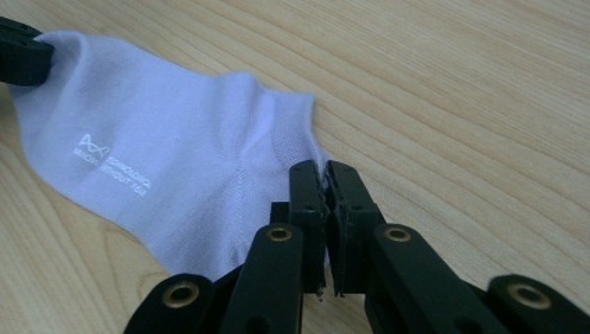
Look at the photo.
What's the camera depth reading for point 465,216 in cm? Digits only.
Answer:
11.0
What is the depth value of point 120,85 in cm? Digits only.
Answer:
14.5
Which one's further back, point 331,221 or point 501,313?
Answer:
point 331,221
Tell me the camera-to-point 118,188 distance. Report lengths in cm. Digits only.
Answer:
11.1
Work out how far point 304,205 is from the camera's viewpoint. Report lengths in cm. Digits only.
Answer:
7.8
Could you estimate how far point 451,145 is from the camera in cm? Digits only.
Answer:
12.4
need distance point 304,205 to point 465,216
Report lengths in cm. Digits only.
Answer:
6.9
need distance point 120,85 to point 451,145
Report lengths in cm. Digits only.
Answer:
15.3
